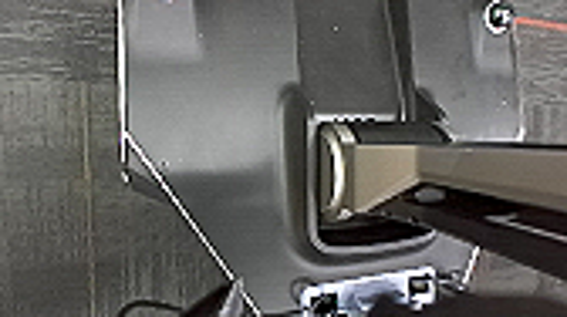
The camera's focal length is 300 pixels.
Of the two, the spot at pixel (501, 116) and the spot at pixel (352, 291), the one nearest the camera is the spot at pixel (352, 291).
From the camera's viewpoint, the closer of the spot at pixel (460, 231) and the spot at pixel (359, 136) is the spot at pixel (460, 231).
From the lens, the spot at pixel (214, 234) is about 15 inches away.
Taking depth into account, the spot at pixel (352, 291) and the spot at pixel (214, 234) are 8 inches apart.
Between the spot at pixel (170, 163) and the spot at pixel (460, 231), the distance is 12 inches.
